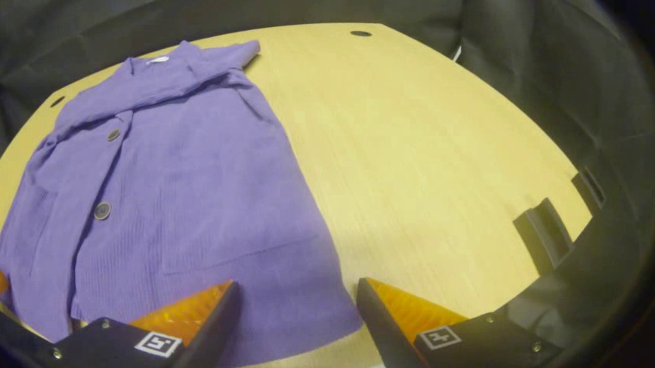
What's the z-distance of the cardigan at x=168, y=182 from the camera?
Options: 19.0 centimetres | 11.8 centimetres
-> 19.0 centimetres
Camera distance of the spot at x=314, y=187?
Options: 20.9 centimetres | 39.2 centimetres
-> 20.9 centimetres
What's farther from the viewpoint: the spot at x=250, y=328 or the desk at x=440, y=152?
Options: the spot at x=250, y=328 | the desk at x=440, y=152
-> the desk at x=440, y=152
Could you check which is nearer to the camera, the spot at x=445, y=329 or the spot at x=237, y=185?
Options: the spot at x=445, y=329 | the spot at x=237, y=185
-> the spot at x=445, y=329
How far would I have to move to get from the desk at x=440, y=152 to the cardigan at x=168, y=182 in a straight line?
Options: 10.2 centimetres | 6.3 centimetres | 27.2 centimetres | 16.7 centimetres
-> 27.2 centimetres
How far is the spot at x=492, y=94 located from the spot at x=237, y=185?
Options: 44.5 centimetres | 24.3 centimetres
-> 44.5 centimetres
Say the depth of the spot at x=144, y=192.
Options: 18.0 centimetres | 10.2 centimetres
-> 18.0 centimetres
